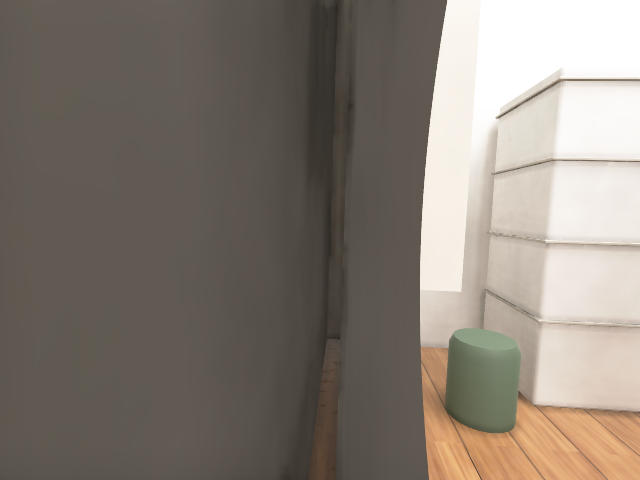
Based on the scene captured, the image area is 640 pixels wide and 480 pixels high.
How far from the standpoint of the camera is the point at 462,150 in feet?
1.114

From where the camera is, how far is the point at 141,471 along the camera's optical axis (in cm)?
16.8

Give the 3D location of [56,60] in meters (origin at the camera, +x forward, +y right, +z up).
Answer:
(0.111, -0.086, 0.059)

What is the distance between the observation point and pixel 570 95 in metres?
1.602

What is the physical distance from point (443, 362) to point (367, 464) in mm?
2460

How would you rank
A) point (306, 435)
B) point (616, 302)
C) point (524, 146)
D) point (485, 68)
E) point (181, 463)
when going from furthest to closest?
1. point (485, 68)
2. point (524, 146)
3. point (616, 302)
4. point (306, 435)
5. point (181, 463)

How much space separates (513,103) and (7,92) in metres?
2.465

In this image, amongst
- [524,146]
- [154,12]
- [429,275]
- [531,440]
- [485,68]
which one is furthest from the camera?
[485,68]

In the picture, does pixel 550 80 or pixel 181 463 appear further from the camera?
pixel 550 80

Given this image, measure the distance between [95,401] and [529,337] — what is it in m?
2.098

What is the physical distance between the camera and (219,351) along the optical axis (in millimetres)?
272

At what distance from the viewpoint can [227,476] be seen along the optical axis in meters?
0.303

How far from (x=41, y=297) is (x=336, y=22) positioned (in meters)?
2.628

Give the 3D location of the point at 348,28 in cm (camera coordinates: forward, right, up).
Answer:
(237.7, 20.0, 148.5)

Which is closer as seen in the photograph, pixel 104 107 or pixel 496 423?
pixel 104 107

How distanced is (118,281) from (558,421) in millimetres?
2110

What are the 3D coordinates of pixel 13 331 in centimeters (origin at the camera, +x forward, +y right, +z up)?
(10.0, -9.0, -2.7)

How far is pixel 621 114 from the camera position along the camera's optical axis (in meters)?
1.594

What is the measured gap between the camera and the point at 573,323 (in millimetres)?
1673

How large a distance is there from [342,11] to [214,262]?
267.3cm

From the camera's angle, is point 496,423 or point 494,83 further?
point 494,83

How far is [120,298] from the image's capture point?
14.7cm

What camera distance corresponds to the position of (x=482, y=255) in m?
2.399
